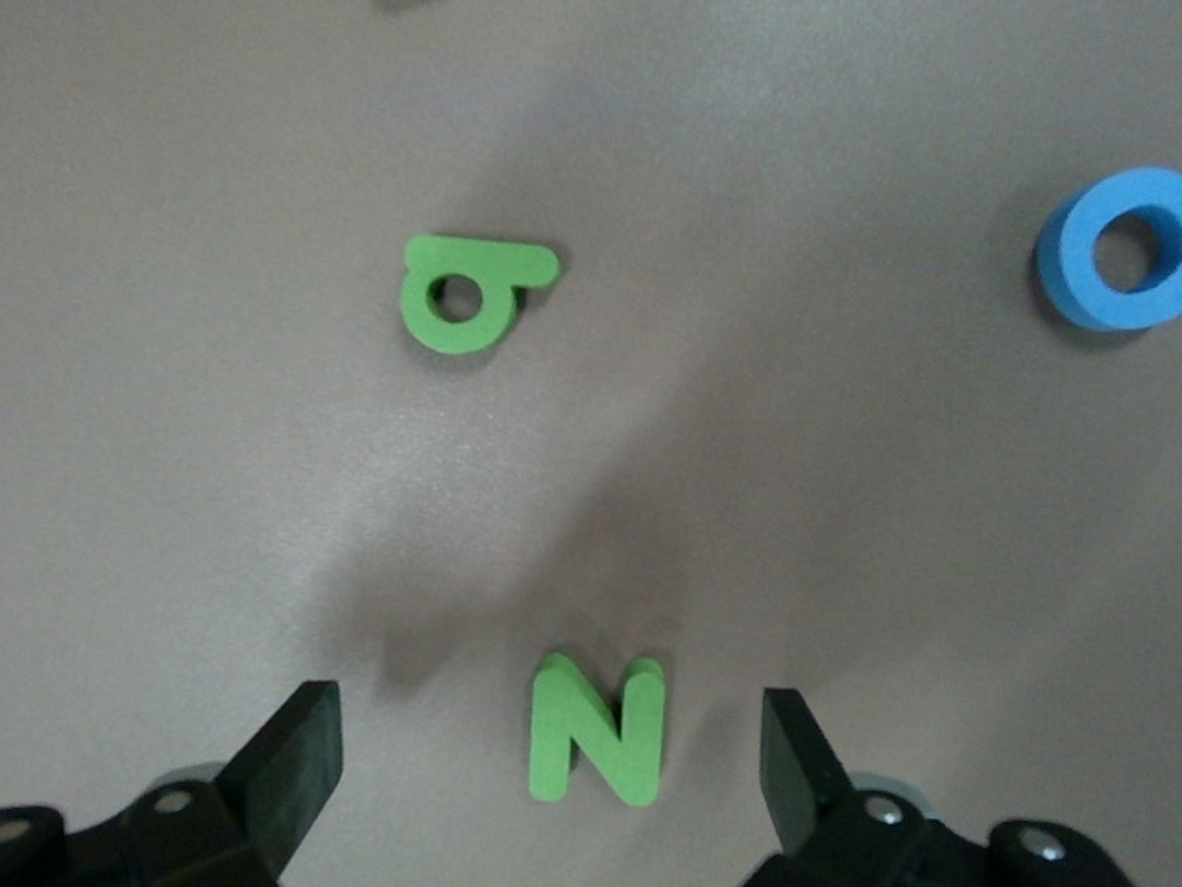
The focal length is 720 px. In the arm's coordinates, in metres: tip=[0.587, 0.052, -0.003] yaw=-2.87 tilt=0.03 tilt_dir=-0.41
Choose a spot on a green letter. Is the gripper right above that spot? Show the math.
Green letter: pixel (573, 712)
Spot straight below the gripper: (551, 722)
Error right in the picture ≈ 0.005 m
Error up in the picture ≈ 0.005 m
Picture right, in the arm's axes = (cos(yaw), sin(yaw)) = (cos(-2.87), sin(-2.87)) = (-0.963, -0.268)
Picture up, in the arm's axes = (-sin(yaw), cos(yaw)) = (0.268, -0.963)
Move = error right · picture right + error up · picture up = 0.005 · (-0.963, -0.268) + 0.005 · (0.268, -0.963) = (-0.003, -0.006) m
New position = tip + move = (0.587, 0.052) + (-0.003, -0.006) = (0.584, 0.046) m
Length of the move = √((-0.003)² + (-0.006)²) = 0.007 m
Lined up (within 0.02 m)? 0.007 < 0.02, so yes
